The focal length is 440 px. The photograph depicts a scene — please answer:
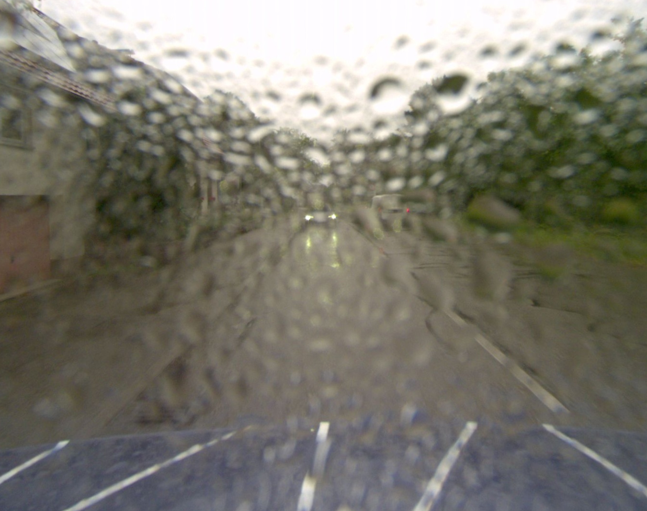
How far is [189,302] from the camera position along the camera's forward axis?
7.61 metres

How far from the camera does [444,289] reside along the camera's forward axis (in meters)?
7.93

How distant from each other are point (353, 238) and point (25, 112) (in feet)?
39.8

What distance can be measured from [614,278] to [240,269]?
8.54m

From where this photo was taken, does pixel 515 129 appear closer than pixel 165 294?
No

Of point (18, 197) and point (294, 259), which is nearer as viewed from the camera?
point (18, 197)

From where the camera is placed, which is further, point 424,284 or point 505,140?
point 505,140

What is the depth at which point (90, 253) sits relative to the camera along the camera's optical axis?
1079 cm

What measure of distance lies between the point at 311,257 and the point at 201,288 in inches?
182

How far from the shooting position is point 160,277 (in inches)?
391

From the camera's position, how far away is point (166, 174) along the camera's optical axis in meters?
10.5

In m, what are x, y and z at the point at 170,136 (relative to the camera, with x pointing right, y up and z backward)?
(-3.68, 2.90, -10.28)

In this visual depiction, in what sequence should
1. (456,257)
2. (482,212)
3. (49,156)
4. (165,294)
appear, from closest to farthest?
(165,294), (49,156), (456,257), (482,212)

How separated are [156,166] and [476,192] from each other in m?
16.2

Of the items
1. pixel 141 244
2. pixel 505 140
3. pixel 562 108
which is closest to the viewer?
pixel 141 244

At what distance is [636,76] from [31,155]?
15808 millimetres

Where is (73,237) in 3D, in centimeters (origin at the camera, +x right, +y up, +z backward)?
(-590, 47, -1035)

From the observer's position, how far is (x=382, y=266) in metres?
10.7

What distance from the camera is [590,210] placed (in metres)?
14.9

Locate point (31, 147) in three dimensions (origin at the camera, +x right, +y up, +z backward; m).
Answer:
(-5.91, 2.20, -8.65)

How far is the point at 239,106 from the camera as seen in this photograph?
4983 cm

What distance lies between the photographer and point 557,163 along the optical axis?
14937mm

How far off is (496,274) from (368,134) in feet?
215
